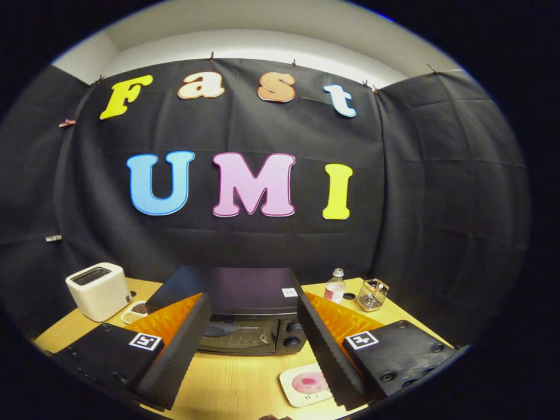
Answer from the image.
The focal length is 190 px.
**Question:** What's the camera depth reading for the black toaster oven at (248, 315) in cm? Roughly is fine.
**Answer:** 28

**Question:** I'd like the distance from the camera to the small dish at (135, 313). [cm] Roughly is fine.
**Answer:** 37

**Question:** What distance is the surface at (371, 247) from the camera at in cm? Roughly is fine.
**Answer:** 105

**Question:** Say the depth of the surface at (186, 222). [cm] Roughly is fine.
**Answer:** 76

**Question:** Order the surface at (253, 139) and the surface at (378, 275) by distance to the camera: which is closest?
**Answer:** surface at (253, 139)

**Question:** The black toaster oven at (248, 315) and the small dish at (135, 313): distance in cm? Roughly is fine.
**Answer:** 41

**Question:** How far is the surface at (221, 86) located from the surface at (378, 275) in cm? Roughly is fine.
**Answer:** 156

